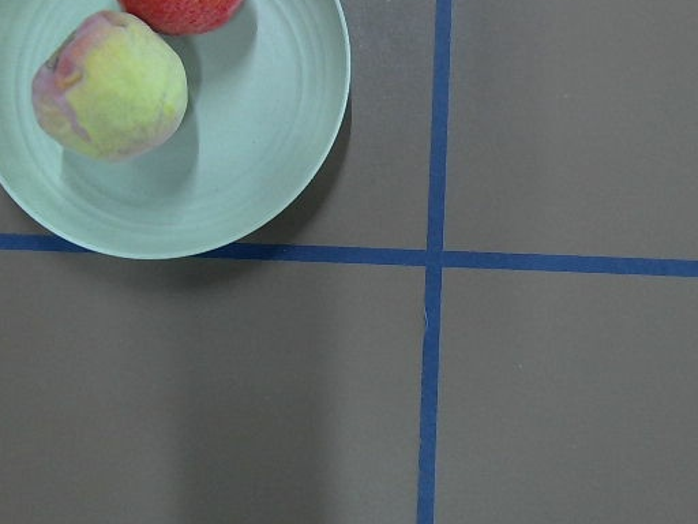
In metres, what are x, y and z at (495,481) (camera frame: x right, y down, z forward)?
(0.089, 0.134, 0.385)

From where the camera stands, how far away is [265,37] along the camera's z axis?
0.40 m

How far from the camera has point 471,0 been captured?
15.80 inches

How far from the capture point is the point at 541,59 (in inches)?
15.64

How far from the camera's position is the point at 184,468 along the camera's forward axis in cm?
39.2

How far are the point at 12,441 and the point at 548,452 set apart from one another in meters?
0.33

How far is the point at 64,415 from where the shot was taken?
39.7cm

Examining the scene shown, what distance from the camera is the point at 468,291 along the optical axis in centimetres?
39.2

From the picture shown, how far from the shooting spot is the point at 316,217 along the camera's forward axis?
39.7 cm

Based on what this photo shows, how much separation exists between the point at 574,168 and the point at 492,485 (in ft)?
0.66

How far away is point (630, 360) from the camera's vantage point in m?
0.39

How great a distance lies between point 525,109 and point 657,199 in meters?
0.10

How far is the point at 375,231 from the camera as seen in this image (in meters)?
0.40

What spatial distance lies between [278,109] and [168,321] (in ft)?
0.49

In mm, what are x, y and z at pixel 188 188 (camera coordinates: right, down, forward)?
(-100, -46, 395)

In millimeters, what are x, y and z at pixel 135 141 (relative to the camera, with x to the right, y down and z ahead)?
(-117, -66, 346)

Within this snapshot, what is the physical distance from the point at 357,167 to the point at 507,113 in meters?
0.10

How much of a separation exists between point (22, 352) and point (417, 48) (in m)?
0.32
